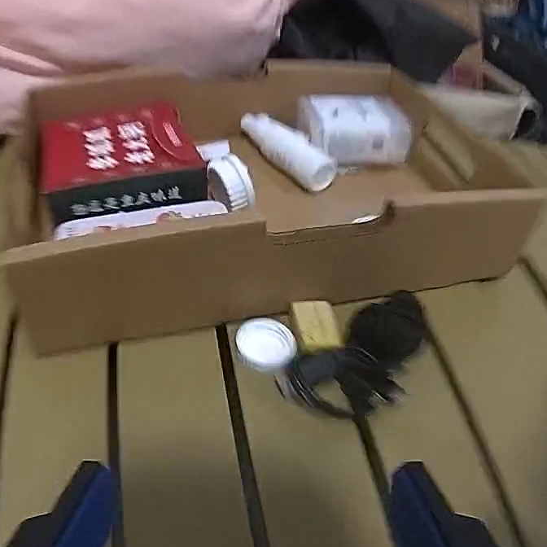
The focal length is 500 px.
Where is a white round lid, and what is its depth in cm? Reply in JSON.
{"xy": [264, 343], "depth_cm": 25.3}
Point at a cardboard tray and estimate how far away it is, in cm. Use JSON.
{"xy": [271, 277], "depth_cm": 25.1}
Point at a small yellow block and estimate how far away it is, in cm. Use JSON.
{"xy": [316, 324], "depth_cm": 26.1}
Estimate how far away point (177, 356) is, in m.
0.255
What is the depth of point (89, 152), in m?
0.315
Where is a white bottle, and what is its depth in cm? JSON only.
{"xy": [285, 151], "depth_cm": 35.3}
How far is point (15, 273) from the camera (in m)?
0.199
